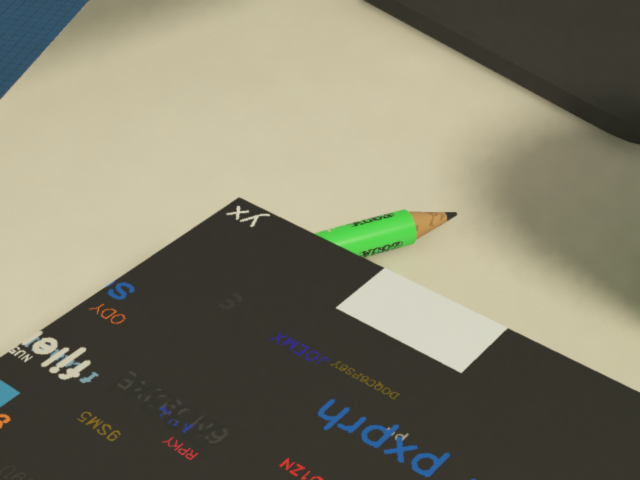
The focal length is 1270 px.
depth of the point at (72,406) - 24.7cm
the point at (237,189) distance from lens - 36.6cm
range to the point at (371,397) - 25.0cm
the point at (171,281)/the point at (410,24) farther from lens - The point at (410,24)
